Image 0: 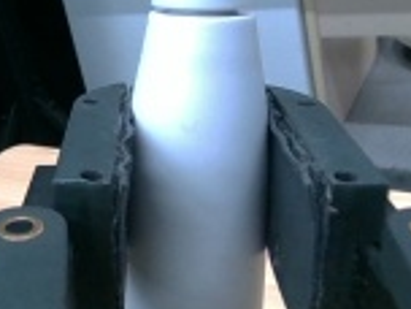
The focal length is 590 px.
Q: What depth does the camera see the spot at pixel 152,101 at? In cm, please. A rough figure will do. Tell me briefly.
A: Approximately 9 cm.
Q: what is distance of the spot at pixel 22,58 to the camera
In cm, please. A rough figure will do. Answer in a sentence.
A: I'd estimate 148 cm.
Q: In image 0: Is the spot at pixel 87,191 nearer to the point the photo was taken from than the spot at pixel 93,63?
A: yes
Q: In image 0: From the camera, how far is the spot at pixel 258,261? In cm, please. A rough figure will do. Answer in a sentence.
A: Its depth is about 10 cm.
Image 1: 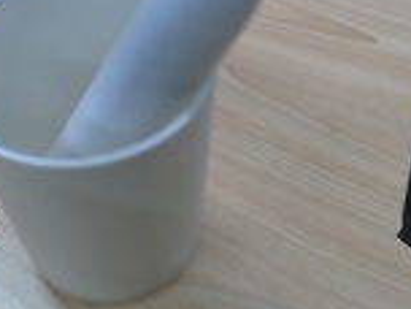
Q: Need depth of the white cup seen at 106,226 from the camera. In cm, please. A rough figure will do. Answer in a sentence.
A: It's roughly 17 cm from the lens.
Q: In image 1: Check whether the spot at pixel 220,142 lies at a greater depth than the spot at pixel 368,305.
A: yes
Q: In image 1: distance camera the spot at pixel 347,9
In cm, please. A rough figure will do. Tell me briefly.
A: Depth: 31 cm.
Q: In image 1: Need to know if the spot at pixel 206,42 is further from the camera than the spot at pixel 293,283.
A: no
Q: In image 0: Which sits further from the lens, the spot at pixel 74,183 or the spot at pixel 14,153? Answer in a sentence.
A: It's the spot at pixel 14,153.
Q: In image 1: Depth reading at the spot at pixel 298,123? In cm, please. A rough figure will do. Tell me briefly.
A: 27 cm.
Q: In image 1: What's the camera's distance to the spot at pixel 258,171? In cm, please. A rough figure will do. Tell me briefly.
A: 25 cm from the camera.
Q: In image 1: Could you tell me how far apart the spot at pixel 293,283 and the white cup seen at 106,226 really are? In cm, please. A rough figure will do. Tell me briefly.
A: Somewhere around 8 cm.
